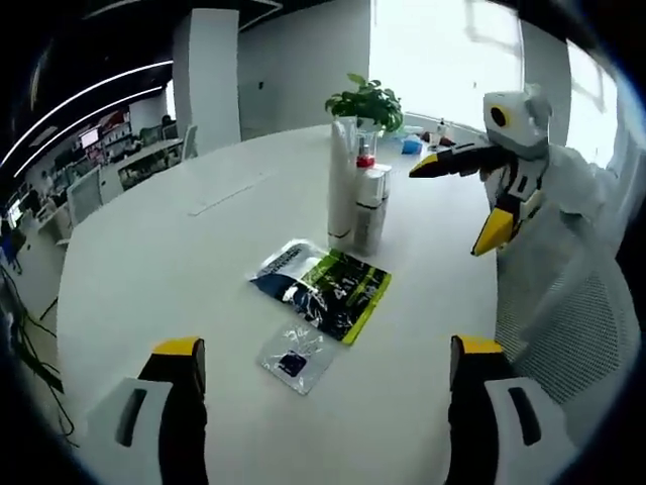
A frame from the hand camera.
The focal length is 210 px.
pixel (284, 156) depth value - 28.7 inches
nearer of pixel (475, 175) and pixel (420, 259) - pixel (420, 259)
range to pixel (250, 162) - 27.1 inches
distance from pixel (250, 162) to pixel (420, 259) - 25.3 inches
